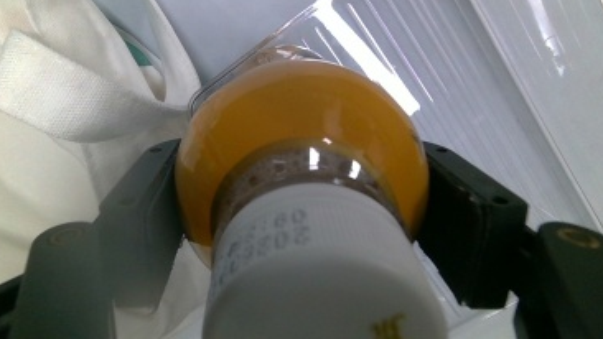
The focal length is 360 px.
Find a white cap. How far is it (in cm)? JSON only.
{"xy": [318, 277], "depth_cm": 5.0}
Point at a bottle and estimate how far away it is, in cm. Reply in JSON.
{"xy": [302, 168], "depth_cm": 6.8}
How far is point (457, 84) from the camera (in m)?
0.222
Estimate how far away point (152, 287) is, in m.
0.075
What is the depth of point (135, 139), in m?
0.160
